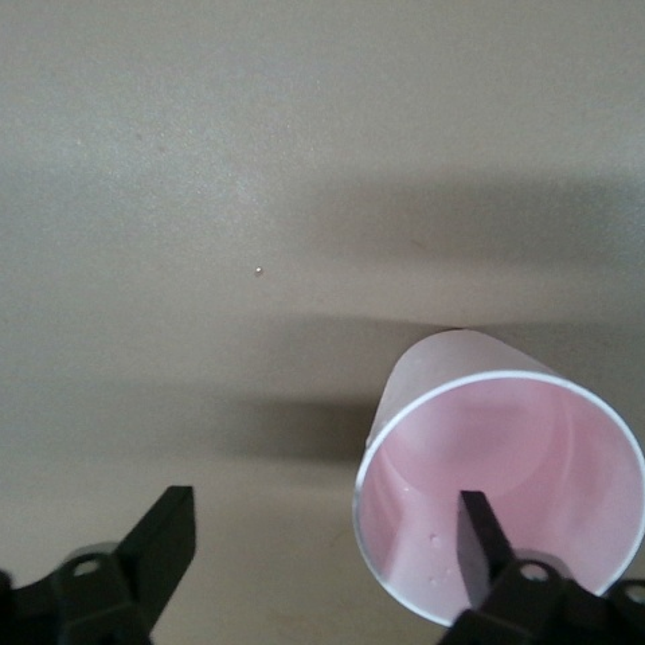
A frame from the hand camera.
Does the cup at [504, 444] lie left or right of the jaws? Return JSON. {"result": "right"}
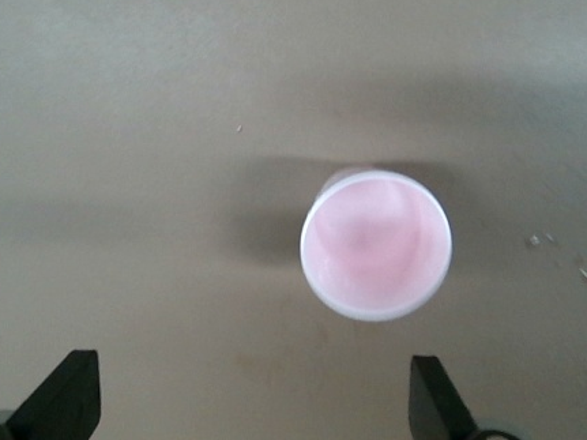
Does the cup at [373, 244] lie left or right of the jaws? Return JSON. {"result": "right"}
